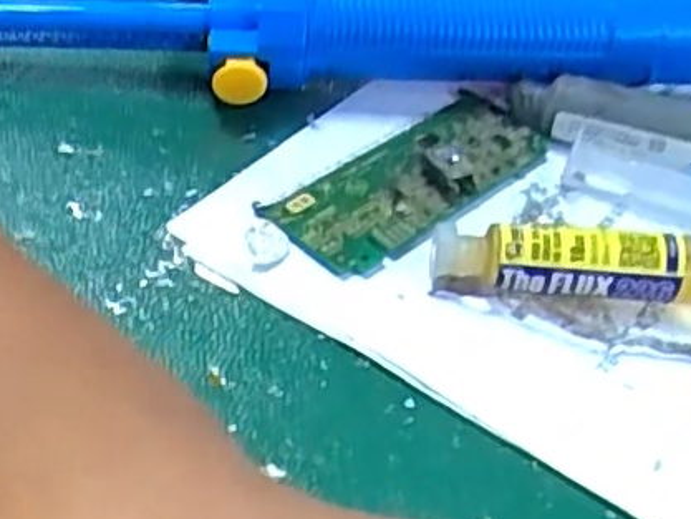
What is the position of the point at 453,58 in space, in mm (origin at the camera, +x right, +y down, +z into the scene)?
(30, -58, 314)

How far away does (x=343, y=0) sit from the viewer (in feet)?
0.980

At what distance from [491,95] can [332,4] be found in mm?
59

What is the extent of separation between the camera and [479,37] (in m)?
0.312

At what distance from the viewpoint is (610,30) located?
31.9 cm

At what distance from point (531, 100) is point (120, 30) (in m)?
0.121

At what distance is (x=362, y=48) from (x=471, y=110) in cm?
3.8

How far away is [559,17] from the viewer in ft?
1.036

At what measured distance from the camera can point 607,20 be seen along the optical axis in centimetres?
31.9

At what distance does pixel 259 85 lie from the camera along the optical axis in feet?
0.959

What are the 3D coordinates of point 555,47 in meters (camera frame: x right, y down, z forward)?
(0.059, -0.061, 0.316)

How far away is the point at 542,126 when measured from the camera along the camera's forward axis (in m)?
0.311

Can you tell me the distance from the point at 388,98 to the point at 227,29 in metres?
0.053

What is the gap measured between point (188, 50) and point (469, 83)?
0.279ft

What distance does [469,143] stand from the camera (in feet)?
0.996

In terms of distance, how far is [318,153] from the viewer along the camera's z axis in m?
0.293

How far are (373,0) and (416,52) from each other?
0.020 meters

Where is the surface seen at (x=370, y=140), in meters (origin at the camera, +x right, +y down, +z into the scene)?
(0.006, -0.034, 0.302)
